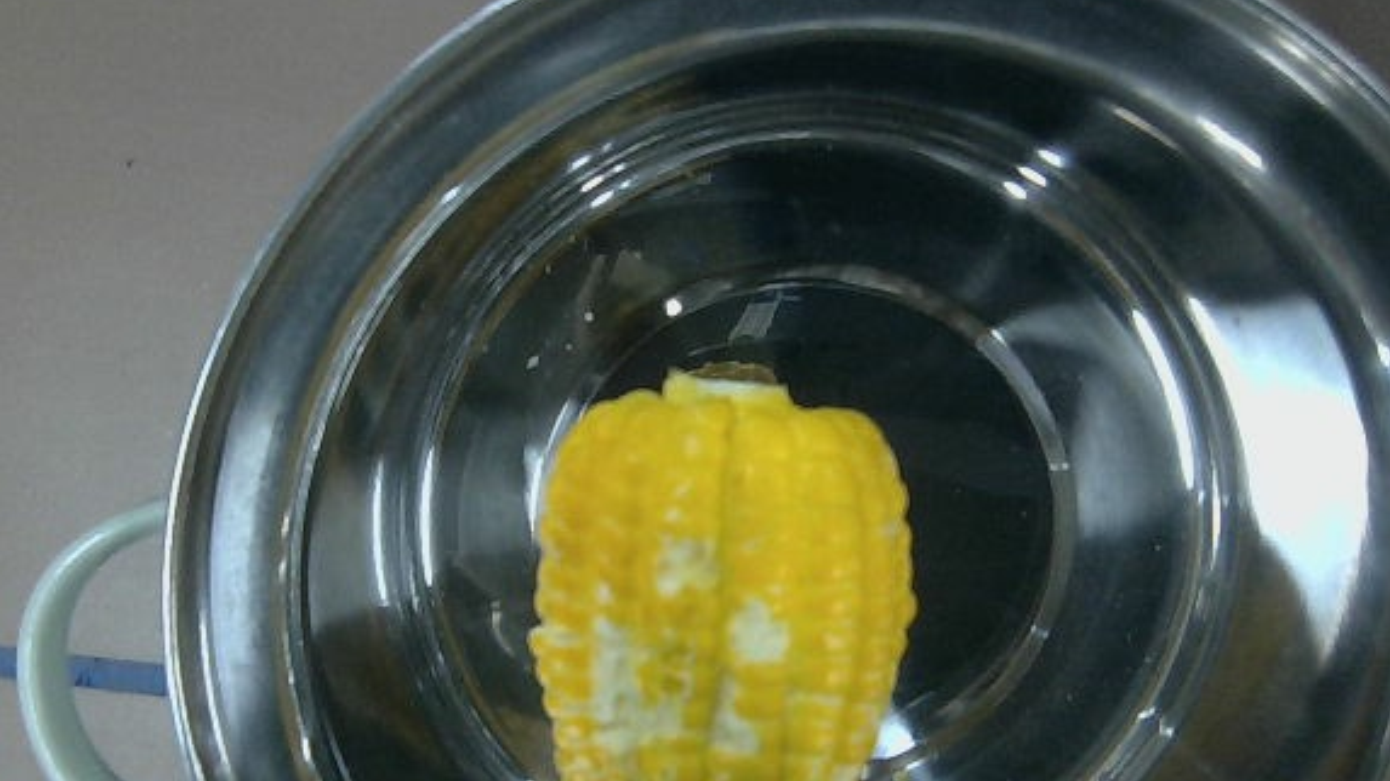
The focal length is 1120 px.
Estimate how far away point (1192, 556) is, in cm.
26.7
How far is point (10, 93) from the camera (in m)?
0.320
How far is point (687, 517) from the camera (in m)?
0.133
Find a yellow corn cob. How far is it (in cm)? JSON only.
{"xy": [724, 534], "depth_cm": 13.4}
